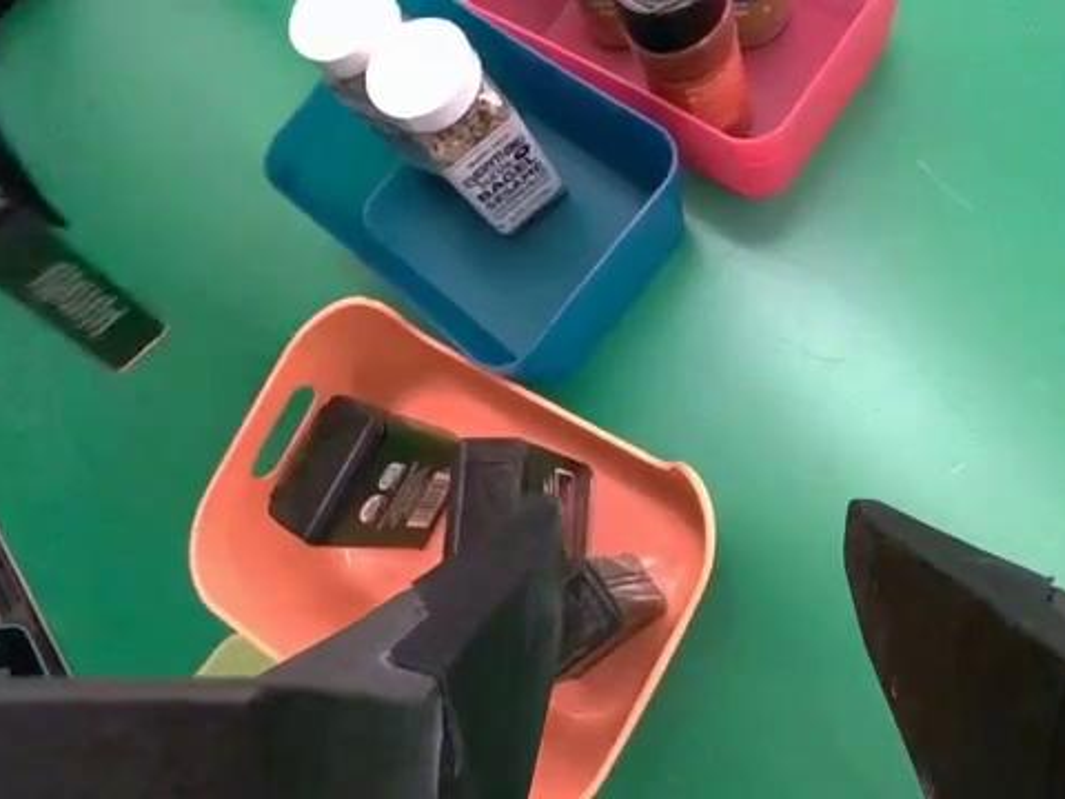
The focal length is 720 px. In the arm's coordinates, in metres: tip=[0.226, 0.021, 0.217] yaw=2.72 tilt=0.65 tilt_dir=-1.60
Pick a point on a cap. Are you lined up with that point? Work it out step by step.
Cap: pixel (329, 36)
Where the gripper would land, going straight down: (807, 560)
Error right in the picture ≈ -0.178 m
Error up in the picture ≈ 0.216 m
Picture right, in the arm's axes = (cos(yaw), sin(yaw)) = (cos(2.72), sin(2.72)) = (-0.912, 0.409)
Picture up, in the arm's axes = (-sin(yaw), cos(yaw)) = (-0.409, -0.912)
Move = error right · picture right + error up · picture up = -0.178 · (-0.912, 0.409) + 0.216 · (-0.409, -0.912) = (0.074, -0.270) m
Target = tip + move = (0.226, 0.021) + (0.074, -0.270) = (0.300, -0.249) m
Distance to move = √(0.074² + (-0.270)²) = 0.280 m
Lined up (within 0.02 m)? 0.280 ≥ 0.02, so no
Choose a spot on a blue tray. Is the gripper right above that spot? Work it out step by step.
Blue tray: pixel (522, 296)
Where the gripper would land, going straight down: (807, 560)
Error right in the picture ≈ -0.137 m
Error up in the picture ≈ 0.136 m
Picture right, in the arm's axes = (cos(yaw), sin(yaw)) = (cos(2.72), sin(2.72)) = (-0.912, 0.409)
Picture up, in the arm's axes = (-sin(yaw), cos(yaw)) = (-0.409, -0.912)
Move = error right · picture right + error up · picture up = -0.137 · (-0.912, 0.409) + 0.136 · (-0.409, -0.912) = (0.069, -0.180) m
Target = tip + move = (0.226, 0.021) + (0.069, -0.180) = (0.295, -0.159) m
Distance to move = √(0.069² + (-0.180)²) = 0.193 m
Lined up (within 0.02 m)? 0.193 ≥ 0.02, so no
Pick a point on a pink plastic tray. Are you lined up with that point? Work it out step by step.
Pink plastic tray: pixel (757, 163)
Where the gripper would land, going straight down: (807, 560)
Error right in the picture ≈ -0.008 m
Error up in the picture ≈ 0.170 m
Picture right, in the arm's axes = (cos(yaw), sin(yaw)) = (cos(2.72), sin(2.72)) = (-0.912, 0.409)
Picture up, in the arm's axes = (-sin(yaw), cos(yaw)) = (-0.409, -0.912)
Move = error right · picture right + error up · picture up = -0.008 · (-0.912, 0.409) + 0.170 · (-0.409, -0.912) = (-0.062, -0.158) m
Target = tip + move = (0.226, 0.021) + (-0.062, -0.158) = (0.164, -0.137) m
Distance to move = √((-0.062)² + (-0.158)²) = 0.170 m
Lined up (within 0.02 m)? 0.170 ≥ 0.02, so no
